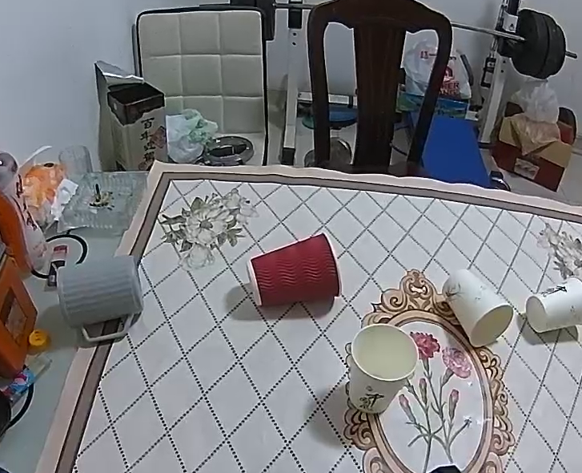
Is point (178, 462) nearer than 0.22 meters to the camera or not? Answer in JSON.

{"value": false}

Order point (381, 59) and point (238, 227) by distance to the camera: which is closest? Answer in JSON.

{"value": "point (238, 227)"}

Please report the distance between the lens and point (360, 21). I need it in metres. Answer in JSON.

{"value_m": 1.30}

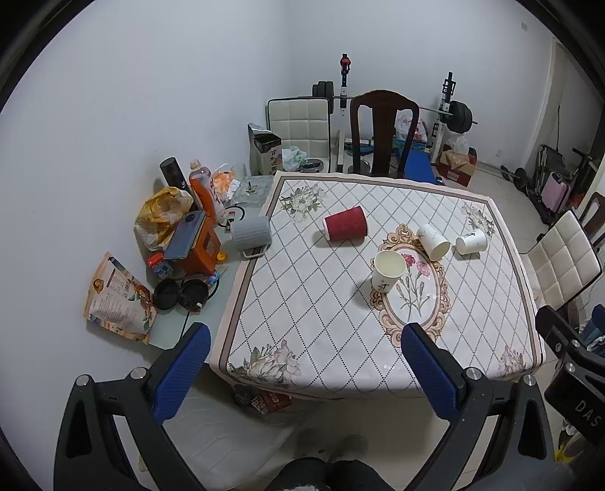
Is point (271, 395) nearer than 0.99 meters to the camera or not? Answer in JSON.

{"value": true}

Order point (246, 115) and point (224, 129) by distance to the camera: which is closest? Answer in JSON.

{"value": "point (224, 129)"}

Please report the distance between the lens and point (134, 346). I need it in metres. Answer in JSON.

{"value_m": 0.49}

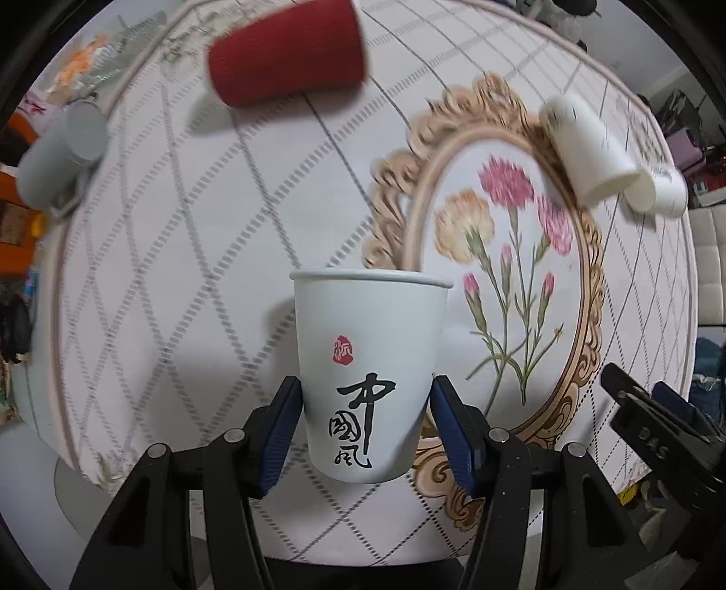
Is point (522, 278) nearer than 0.087 meters to the camera or not? Answer in JSON.

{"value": false}

Please report the distance between the lens and point (452, 137). I need it in metres. Answer in JSON.

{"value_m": 0.17}

